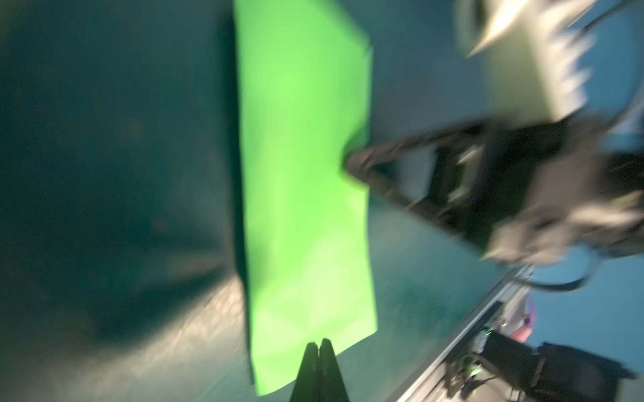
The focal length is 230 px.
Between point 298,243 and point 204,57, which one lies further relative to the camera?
point 298,243

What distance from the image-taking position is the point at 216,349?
0.411 ft

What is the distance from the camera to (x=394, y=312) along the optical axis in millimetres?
225

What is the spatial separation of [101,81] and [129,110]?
0.01 m

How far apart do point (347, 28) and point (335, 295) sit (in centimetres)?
17.1

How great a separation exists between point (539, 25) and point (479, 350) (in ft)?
1.33

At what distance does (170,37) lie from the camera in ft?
0.31

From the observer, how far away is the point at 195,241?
0.11 meters

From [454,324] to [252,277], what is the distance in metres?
0.32

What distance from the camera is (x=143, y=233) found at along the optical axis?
9.8 cm

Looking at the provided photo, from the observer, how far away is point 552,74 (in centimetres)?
10.5

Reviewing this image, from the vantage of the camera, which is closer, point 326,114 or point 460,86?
point 326,114

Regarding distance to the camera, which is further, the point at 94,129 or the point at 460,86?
the point at 460,86

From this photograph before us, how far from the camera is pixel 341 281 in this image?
6.80 inches

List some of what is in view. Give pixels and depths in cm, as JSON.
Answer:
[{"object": "paper", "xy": [306, 174], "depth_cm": 14.0}]

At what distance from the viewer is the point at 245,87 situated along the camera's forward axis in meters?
0.11

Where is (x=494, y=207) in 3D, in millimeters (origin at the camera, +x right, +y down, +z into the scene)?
(91, -2, 117)

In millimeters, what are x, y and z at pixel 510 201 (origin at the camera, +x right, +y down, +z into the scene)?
(93, -5, 108)
